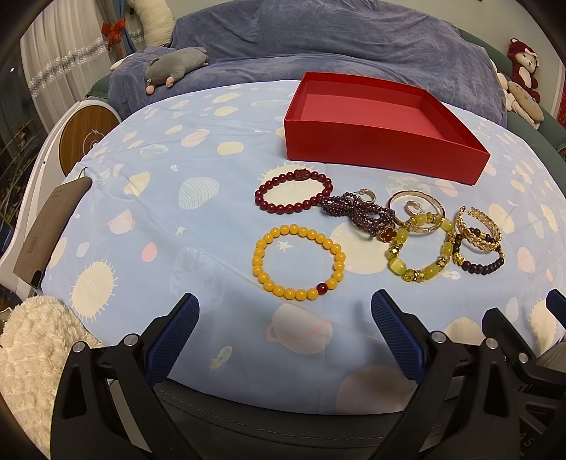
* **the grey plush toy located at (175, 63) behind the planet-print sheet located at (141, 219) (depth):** 0.585 metres
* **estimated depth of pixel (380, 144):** 0.188 metres
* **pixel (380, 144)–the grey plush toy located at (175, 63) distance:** 1.171 metres
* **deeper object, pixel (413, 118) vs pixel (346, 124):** Pixel (413, 118)
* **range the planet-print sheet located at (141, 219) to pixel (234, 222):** 0.106 metres
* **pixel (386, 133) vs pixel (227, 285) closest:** Pixel (227, 285)
